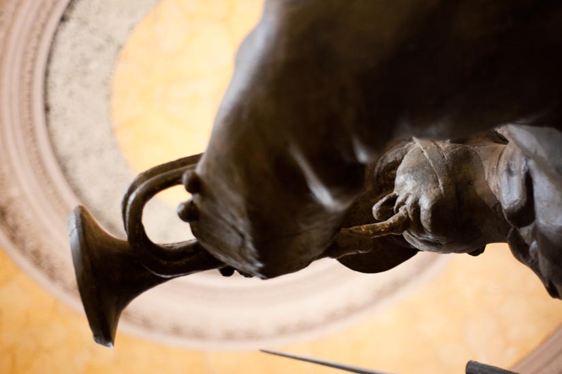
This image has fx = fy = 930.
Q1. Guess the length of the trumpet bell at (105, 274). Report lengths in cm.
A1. 13.1

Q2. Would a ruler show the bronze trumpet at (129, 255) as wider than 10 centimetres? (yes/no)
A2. yes

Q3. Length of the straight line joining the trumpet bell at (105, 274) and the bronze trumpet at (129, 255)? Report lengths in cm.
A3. 3.1

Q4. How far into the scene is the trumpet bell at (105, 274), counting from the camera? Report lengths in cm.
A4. 85.3

